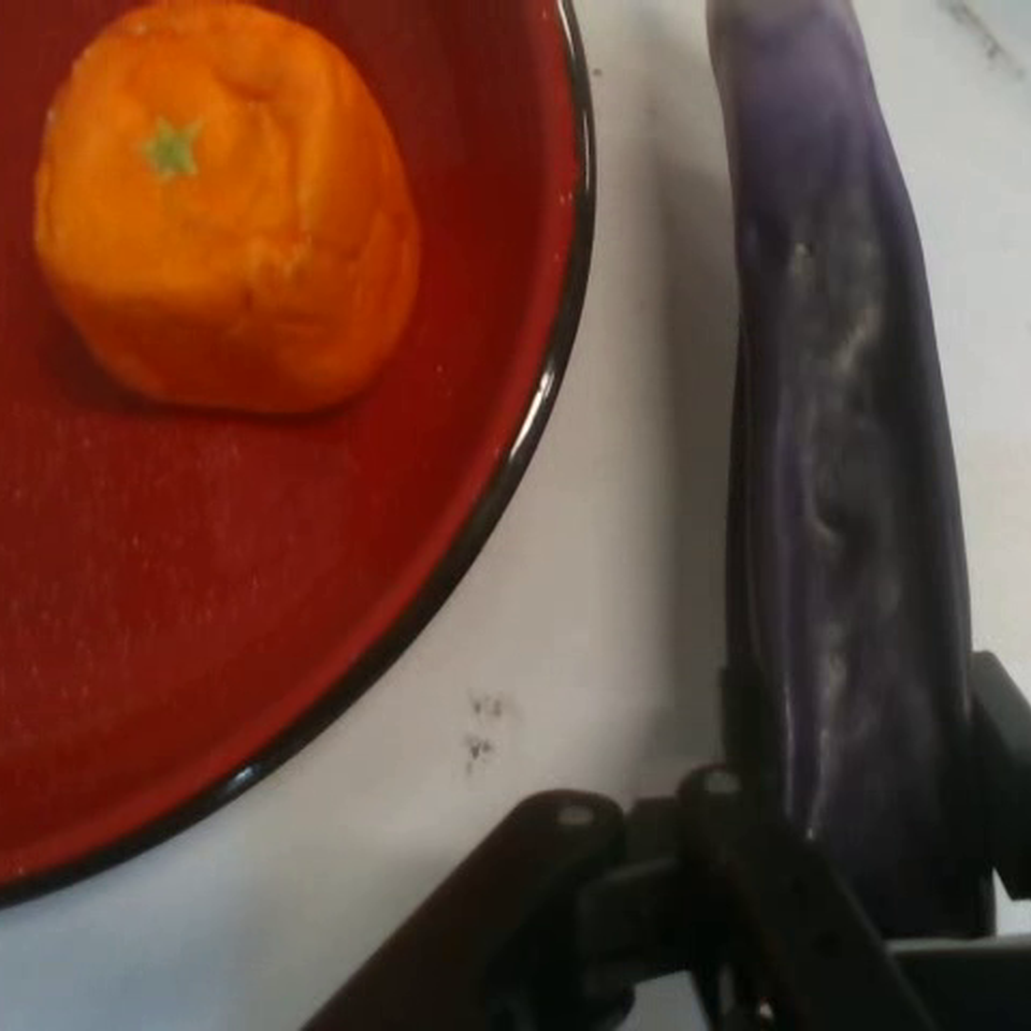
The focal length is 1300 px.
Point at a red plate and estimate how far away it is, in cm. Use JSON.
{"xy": [177, 589], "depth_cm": 23.2}
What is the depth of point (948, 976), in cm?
10.9
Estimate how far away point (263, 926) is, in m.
0.22
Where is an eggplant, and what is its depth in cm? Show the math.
Pixel: (849, 621)
Endpoints: (731, 475), (951, 459)
Apparent size = sqrt((951 - 731)**2 + (475 - 459)**2) = 221 px
Actual size ~ 2.9 cm
Depth = focal length * actual size / apparent size = 1300 * 2.9 / 221 = 17.1 cm
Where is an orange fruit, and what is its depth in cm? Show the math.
Pixel: (228, 245)
Endpoints: (37, 206), (411, 206)
Apparent size = 411 - 37 = 374 px
Actual size ~ 6.0 cm
Depth = focal length * actual size / apparent size = 1300 * 6.0 / 374 = 20.9 cm
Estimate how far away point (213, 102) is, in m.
0.20
